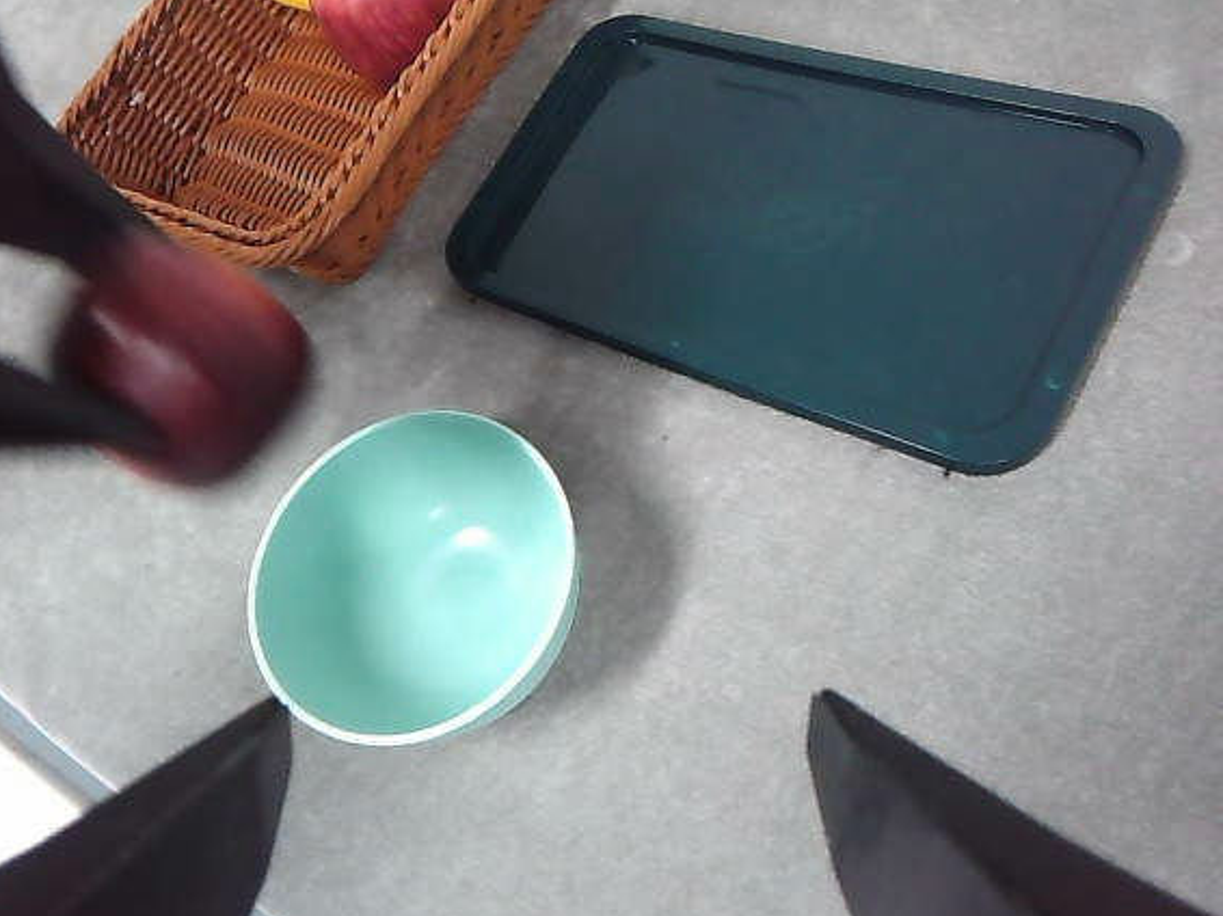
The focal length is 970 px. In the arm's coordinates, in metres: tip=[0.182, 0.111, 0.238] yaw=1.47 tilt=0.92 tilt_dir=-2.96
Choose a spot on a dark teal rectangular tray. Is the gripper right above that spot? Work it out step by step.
Dark teal rectangular tray: at (824, 236)
Going straight down, the gripper lands at: (783, 907)
Error right in the picture ≈ 0.045 m
Error up in the picture ≈ 0.248 m
Picture right, in the arm's axes = (cos(yaw), sin(yaw)) = (cos(1.47), sin(1.47)) = (0.101, 0.995)
Picture up, in the arm's axes = (-sin(yaw), cos(yaw)) = (-0.995, 0.101)
Move = error right · picture right + error up · picture up = 0.045 · (0.101, 0.995) + 0.248 · (-0.995, 0.101) = (-0.242, 0.070) m
Target = tip + move = (0.182, 0.111) + (-0.242, 0.070) = (-0.060, 0.181) m
Length of the move = √((-0.242)² + 0.070²) = 0.252 m
Lined up (within 0.02 m)? 0.252 ≥ 0.02, so no
